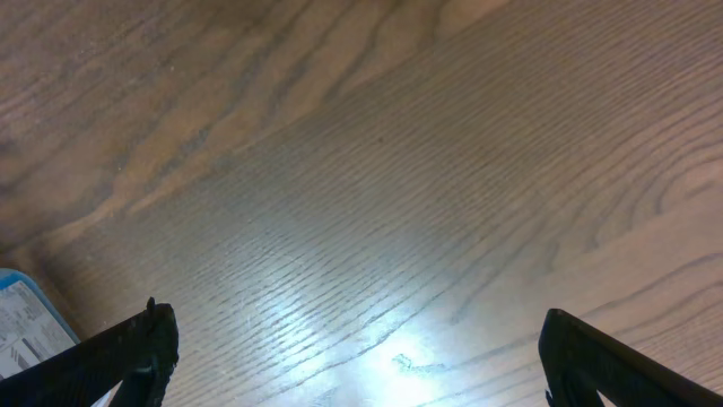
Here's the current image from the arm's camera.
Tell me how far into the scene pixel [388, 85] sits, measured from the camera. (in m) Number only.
0.223
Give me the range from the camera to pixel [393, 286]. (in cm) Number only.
25.0
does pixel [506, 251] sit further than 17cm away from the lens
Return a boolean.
True
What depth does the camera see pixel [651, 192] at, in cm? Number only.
24.8
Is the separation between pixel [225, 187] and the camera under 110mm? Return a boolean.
False
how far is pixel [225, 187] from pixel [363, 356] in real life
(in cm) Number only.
15.1
